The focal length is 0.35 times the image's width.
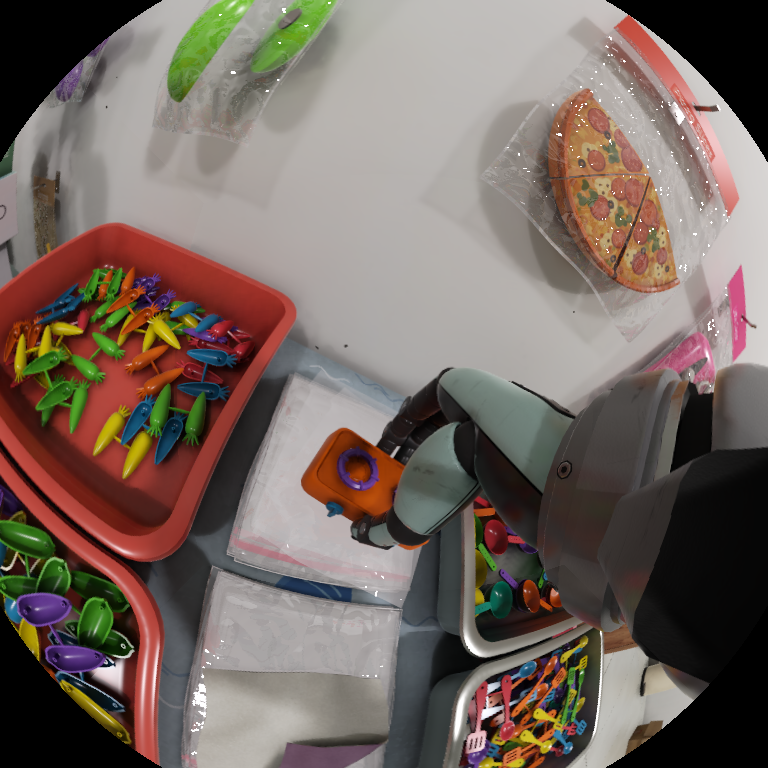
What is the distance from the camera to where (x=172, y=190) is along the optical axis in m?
0.17

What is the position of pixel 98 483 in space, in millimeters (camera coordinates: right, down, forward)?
(-187, 65, 93)

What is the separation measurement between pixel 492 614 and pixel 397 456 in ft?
0.59

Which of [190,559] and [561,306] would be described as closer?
[190,559]

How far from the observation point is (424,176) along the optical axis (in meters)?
0.17

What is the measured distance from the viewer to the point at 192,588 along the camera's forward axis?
0.322 feet

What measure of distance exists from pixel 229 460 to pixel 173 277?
200mm

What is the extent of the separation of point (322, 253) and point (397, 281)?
7.5 cm

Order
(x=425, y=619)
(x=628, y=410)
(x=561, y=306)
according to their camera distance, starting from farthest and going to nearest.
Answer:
(x=561, y=306) → (x=425, y=619) → (x=628, y=410)

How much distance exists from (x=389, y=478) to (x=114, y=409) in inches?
8.55

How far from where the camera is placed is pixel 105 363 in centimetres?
13.6

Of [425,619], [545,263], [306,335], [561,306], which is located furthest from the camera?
[306,335]

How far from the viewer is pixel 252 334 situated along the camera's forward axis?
242 mm

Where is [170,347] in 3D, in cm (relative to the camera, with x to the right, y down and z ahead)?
(-19.2, -3.3, 18.5)

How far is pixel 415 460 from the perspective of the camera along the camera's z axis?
0.10 meters

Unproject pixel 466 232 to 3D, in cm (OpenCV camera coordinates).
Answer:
(7.1, -13.0, 19.6)

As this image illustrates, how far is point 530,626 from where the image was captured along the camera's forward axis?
149 millimetres

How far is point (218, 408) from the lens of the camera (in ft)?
0.60

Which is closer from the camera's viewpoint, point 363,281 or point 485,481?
point 485,481

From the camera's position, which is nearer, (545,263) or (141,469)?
(141,469)

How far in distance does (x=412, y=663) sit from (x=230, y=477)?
7.92 inches

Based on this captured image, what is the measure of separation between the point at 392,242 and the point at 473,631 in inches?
12.05

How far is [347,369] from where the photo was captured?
296mm
